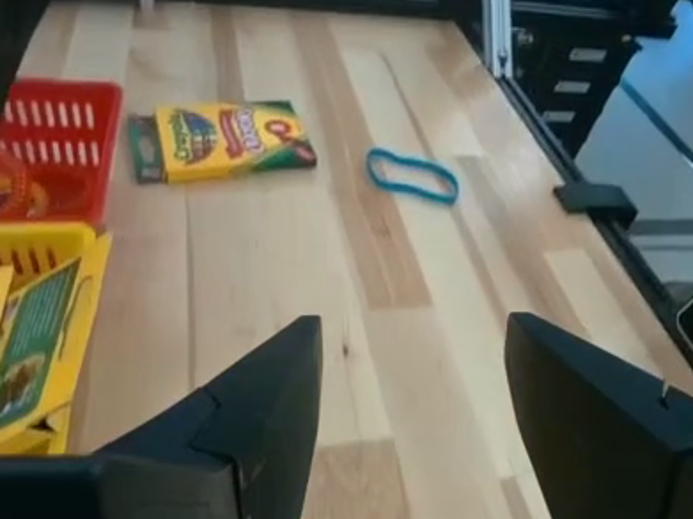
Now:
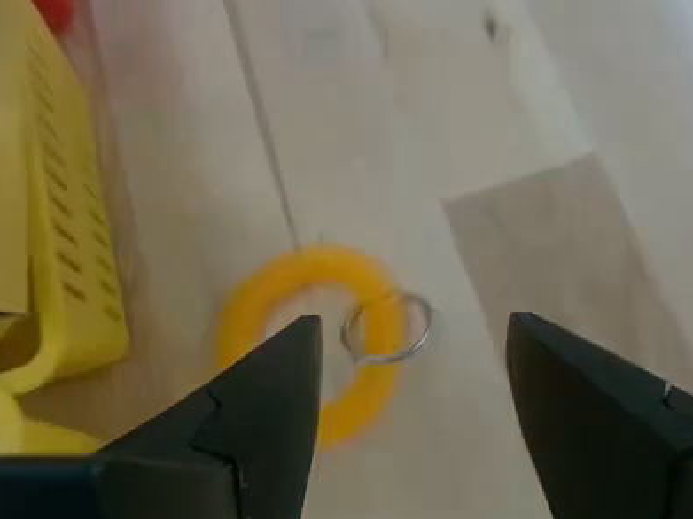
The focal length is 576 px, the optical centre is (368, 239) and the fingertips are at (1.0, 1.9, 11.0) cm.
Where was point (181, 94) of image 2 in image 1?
[144, 342]
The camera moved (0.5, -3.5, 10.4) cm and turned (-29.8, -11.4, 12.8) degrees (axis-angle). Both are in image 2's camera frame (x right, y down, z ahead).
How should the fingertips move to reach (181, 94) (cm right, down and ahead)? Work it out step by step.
Match in image 1: (144, 342)
Lens distortion: small
With the camera's turn undone = (144, 342) rotated by (29.8, 11.4, -12.8) degrees = (259, 72)
Shift in x = 259 − 181 = 78 px
Pixels from centre = 259 − 368 = -109 px
Depth = (focal length × move right − pixels from centre × move ahead) ÷ shift = (576 × 0.5 − (-109) × 10.4) ÷ 78 = (288 − (-1133.6)) ÷ 78 = 1421.6 ÷ 78 = 18.2 cm
Right of the camera = (x − centre x) × depth ÷ focal length = (181 − 368) × 18.2 ÷ 576 = -5.9 cm
Down from the camera = (y − centre y) × depth ÷ focal length = (94 − 239) × 18.2 ÷ 576 = -4.6 cm
Offset = (right, down, depth) − fingertips = (-5.9, -4.6, 18.2) − (1.0, 1.9, 11.0) = (-6.9, -6.5, 7.2) cm
Between the fingers? no
